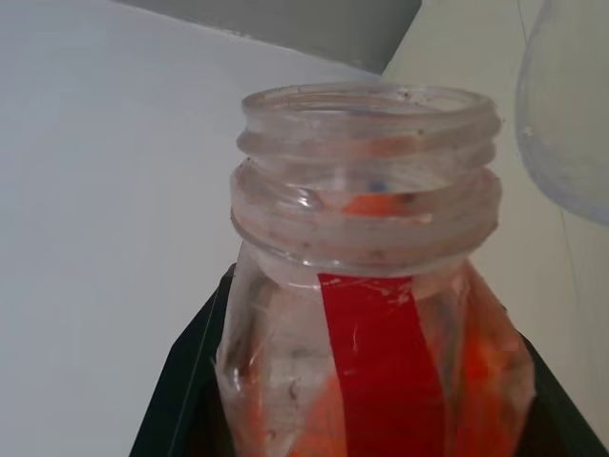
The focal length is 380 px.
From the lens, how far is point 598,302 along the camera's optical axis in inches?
8.63

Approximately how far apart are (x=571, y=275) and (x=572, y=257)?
12mm

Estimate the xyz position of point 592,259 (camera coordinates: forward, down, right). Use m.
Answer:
(0.229, 0.020, 0.178)

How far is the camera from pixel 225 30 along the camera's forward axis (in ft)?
2.527

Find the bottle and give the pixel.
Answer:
(367, 277)

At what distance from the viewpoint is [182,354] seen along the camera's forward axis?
0.224ft

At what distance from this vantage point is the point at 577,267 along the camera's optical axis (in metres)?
0.238

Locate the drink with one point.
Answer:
(476,382)

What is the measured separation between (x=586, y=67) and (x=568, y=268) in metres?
0.144

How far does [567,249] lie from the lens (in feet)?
0.814

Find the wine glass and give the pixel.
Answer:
[572,105]

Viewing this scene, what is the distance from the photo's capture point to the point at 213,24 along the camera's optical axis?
76.6cm

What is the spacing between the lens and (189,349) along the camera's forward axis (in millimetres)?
68

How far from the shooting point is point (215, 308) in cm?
7.5

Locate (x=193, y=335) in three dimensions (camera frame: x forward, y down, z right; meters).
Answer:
(0.071, 0.020, -0.021)
